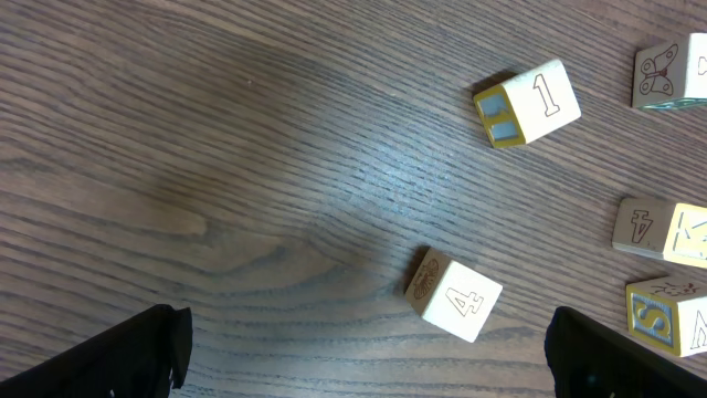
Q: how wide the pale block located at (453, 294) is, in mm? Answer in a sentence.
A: The pale block located at (453, 294) has a width of 38 millimeters.
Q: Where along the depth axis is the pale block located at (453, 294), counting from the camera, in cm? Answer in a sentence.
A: The camera sees the pale block located at (453, 294) at a depth of 16.3 centimeters.
